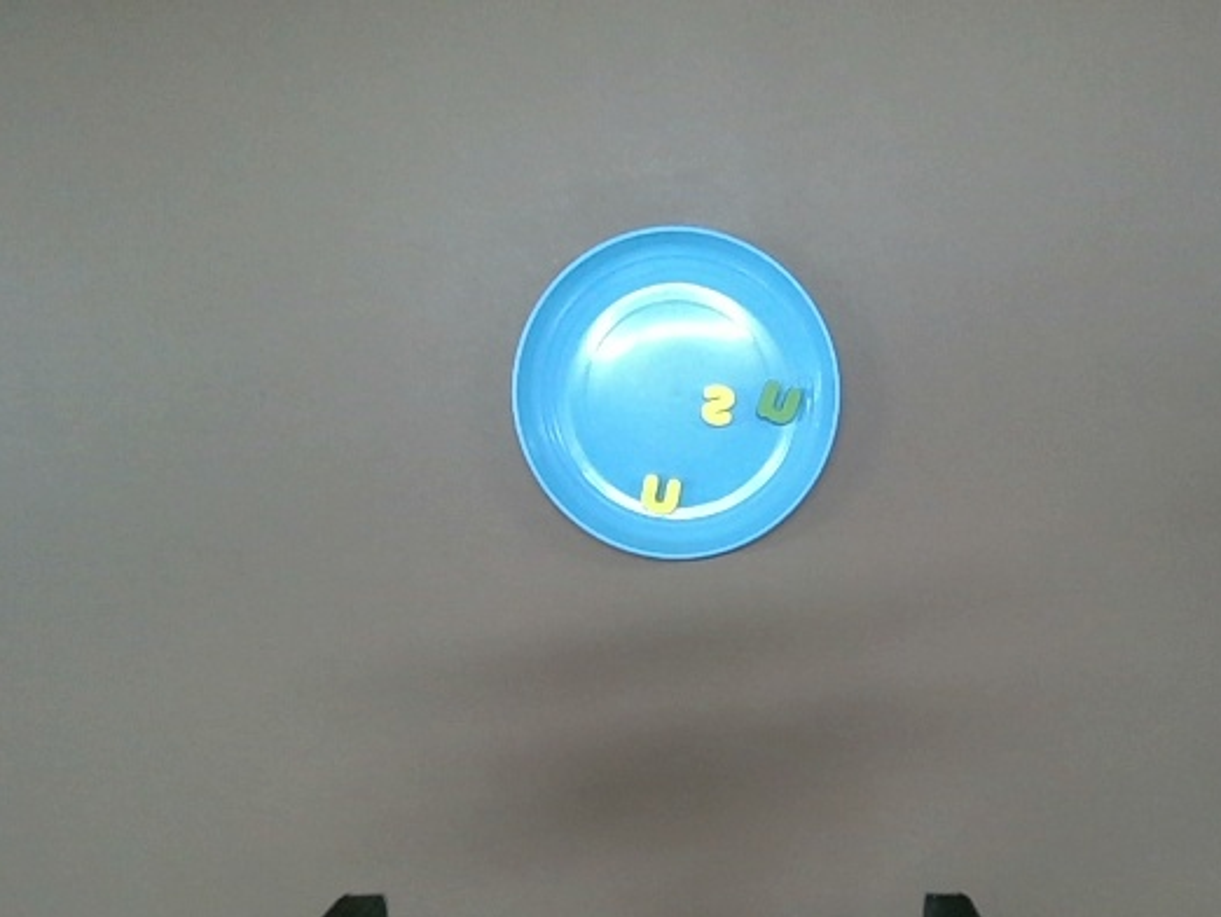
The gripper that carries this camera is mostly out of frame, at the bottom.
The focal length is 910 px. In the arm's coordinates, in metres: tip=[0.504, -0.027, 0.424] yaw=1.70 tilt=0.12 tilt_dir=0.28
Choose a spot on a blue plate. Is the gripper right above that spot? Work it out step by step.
Blue plate: at (674, 384)
Where the gripper would land: (687, 534)
Offset right in the image ≈ -0.006 m
Offset up in the image ≈ 0.094 m
Image right, in the arm's axes = (cos(yaw), sin(yaw)) = (cos(1.70), sin(1.70)) = (-0.129, 0.992)
Image up, in the arm's axes = (-sin(yaw), cos(yaw)) = (-0.992, -0.129)
Move = offset right * image right + offset up * image up = -0.006 * (-0.129, 0.992) + 0.094 * (-0.992, -0.129) = (-0.092, -0.018) m
Target = tip + move = (0.504, -0.027) + (-0.092, -0.018) = (0.412, -0.045) m
Distance to move = sqrt((-0.092)^2 + (-0.018)^2) = 0.094 m
Lined up (within 0.02 m)? 0.094 >= 0.02, so no
